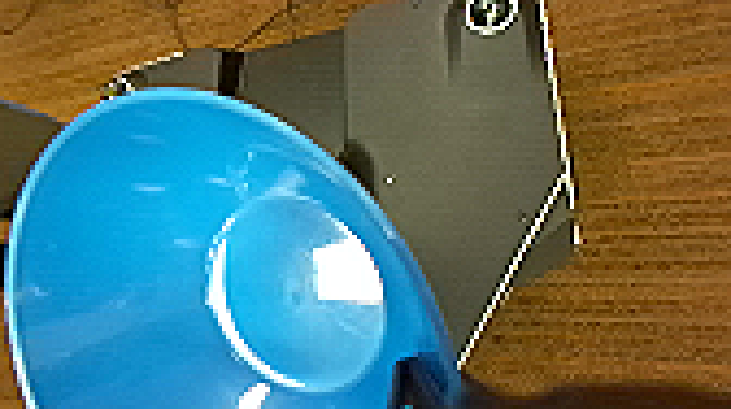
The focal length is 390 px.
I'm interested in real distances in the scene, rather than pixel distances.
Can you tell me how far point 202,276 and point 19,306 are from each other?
0.230ft

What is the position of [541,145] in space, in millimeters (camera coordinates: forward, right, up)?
(389, 175, 58)

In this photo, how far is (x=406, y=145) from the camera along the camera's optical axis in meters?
0.44

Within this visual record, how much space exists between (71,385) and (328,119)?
40.4cm

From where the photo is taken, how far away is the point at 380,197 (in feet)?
1.41

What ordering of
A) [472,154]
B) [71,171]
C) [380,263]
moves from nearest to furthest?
[380,263] → [71,171] → [472,154]

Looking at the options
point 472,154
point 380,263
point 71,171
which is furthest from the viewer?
point 472,154

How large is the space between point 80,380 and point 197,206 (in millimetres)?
87

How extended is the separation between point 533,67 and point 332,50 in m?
0.27

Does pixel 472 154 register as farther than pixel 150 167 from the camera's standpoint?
Yes

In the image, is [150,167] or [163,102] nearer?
[163,102]

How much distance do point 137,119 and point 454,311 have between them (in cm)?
31.1

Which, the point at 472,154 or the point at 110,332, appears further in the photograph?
the point at 472,154

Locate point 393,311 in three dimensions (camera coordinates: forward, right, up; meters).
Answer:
(0.148, 0.011, -0.040)

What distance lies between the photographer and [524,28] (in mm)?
423

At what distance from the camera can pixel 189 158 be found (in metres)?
0.17

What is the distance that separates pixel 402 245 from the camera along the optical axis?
0.11m

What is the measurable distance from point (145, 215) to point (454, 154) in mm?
315

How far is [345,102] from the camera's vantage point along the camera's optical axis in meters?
0.48

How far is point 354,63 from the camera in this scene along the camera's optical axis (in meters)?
0.48

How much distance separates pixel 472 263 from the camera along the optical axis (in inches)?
14.90

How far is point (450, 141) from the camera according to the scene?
1.391ft

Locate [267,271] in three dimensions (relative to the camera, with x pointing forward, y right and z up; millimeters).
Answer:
(189, -46, -32)
